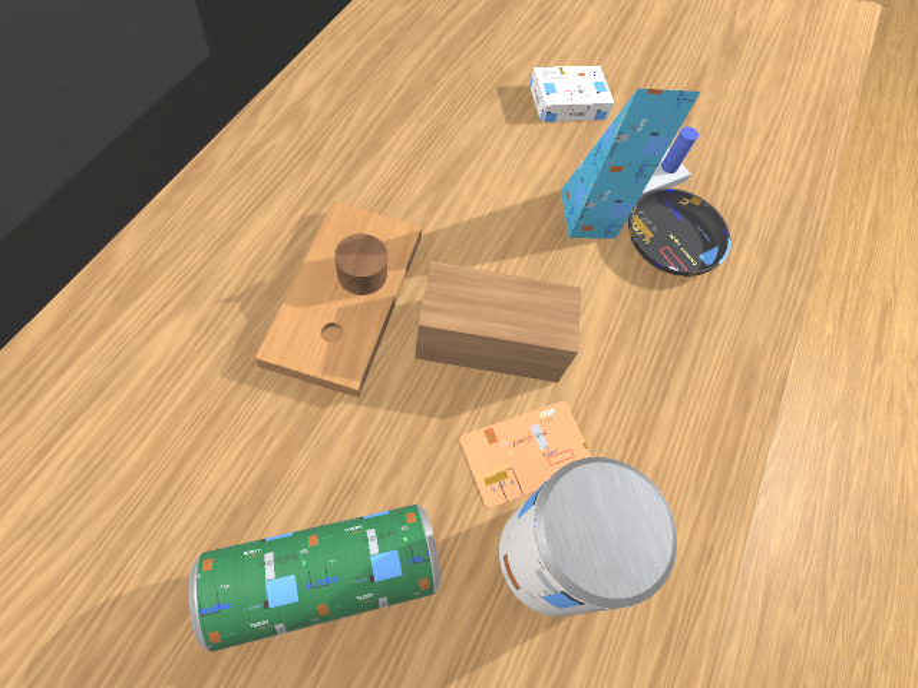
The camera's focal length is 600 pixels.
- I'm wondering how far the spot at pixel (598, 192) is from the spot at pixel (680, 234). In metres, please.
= 0.108
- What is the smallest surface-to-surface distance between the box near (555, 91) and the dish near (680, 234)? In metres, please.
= 0.102
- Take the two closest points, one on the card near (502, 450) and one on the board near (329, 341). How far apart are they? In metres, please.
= 0.078
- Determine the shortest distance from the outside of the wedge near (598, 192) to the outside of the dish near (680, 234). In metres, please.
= 0.007
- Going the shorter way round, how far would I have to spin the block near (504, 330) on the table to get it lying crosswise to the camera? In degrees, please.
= 8
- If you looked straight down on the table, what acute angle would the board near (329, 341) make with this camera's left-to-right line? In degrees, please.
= 74
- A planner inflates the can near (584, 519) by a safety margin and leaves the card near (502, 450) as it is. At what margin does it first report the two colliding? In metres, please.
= 0.007
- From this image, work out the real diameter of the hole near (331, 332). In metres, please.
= 0.016
